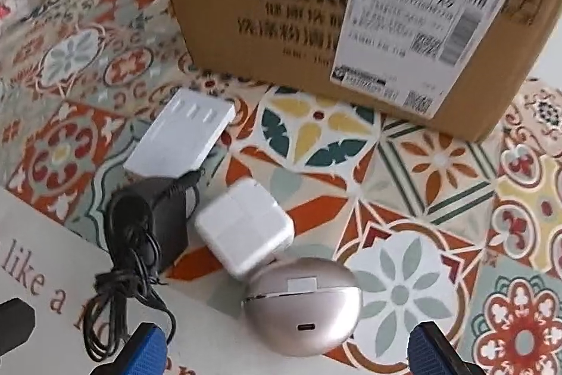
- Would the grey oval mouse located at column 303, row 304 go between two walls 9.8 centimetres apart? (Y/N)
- Y
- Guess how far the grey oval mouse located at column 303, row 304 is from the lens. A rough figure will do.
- about 7 inches
